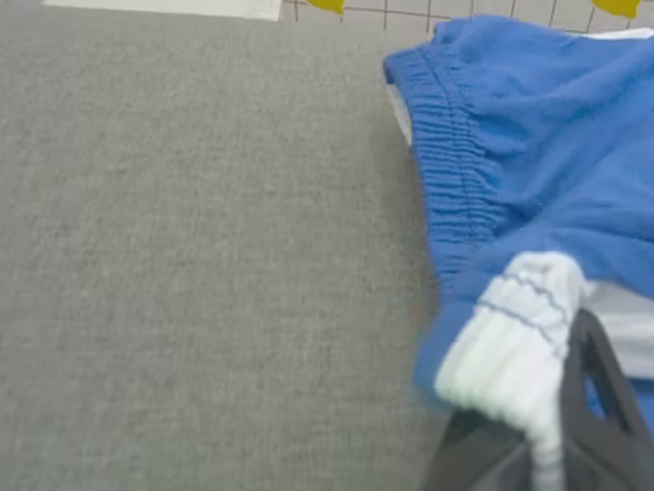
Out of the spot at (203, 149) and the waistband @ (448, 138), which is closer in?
Looking at the spot at (203, 149) and the waistband @ (448, 138), what sits nearer the lens is the waistband @ (448, 138).
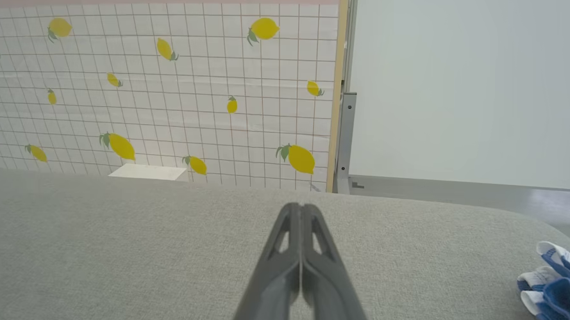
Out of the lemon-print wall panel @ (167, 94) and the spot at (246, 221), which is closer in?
Looking at the lemon-print wall panel @ (167, 94) and the spot at (246, 221), what sits nearer the lens is the spot at (246, 221).
